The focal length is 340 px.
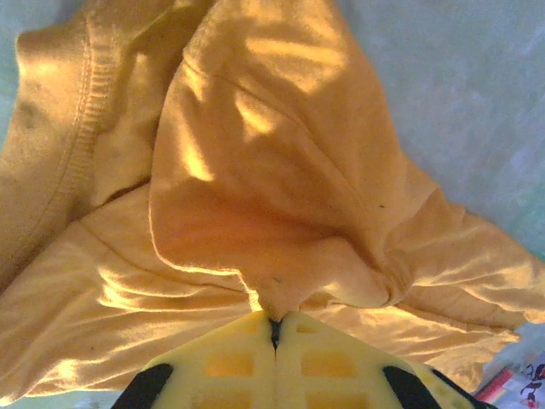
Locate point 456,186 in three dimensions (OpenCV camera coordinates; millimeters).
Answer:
(139, -14, 250)

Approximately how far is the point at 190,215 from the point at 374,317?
0.22 metres

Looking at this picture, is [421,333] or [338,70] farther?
[421,333]

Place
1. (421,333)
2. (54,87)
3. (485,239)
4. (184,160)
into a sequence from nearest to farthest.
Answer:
(54,87) < (184,160) < (485,239) < (421,333)

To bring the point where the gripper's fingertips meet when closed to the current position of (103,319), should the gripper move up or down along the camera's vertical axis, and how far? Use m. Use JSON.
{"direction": "down", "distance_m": 0.030}

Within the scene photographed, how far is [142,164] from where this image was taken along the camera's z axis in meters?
0.13

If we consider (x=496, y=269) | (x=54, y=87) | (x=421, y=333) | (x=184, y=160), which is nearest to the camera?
(x=54, y=87)

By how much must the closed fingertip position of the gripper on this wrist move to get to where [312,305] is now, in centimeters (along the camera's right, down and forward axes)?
(2.7, 4.0, 13.6)

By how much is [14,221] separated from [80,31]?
77 millimetres

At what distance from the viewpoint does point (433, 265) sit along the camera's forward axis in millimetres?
258

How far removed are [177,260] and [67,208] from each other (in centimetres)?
4.8

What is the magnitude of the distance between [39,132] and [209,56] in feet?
0.22

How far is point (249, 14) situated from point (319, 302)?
0.18 meters

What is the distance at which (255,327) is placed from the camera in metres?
0.08

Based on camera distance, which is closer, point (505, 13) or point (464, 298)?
point (505, 13)

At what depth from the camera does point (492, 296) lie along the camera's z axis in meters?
0.37

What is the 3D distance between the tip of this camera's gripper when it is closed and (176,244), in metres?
0.06

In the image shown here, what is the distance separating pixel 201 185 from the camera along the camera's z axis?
0.14 m

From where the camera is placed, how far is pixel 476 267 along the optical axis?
0.981 ft

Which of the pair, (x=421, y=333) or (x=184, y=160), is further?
(x=421, y=333)

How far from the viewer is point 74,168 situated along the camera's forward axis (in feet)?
0.42

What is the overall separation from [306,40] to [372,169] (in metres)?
0.07

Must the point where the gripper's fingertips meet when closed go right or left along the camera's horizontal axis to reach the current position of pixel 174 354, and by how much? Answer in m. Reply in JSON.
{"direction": "left", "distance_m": 0.021}

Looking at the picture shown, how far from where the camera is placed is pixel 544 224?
0.35 meters

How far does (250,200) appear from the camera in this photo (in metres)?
0.15

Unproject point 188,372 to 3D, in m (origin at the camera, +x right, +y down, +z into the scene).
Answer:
(-0.016, 0.031, 0.062)

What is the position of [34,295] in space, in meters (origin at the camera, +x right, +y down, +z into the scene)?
(-0.098, 0.038, 0.137)
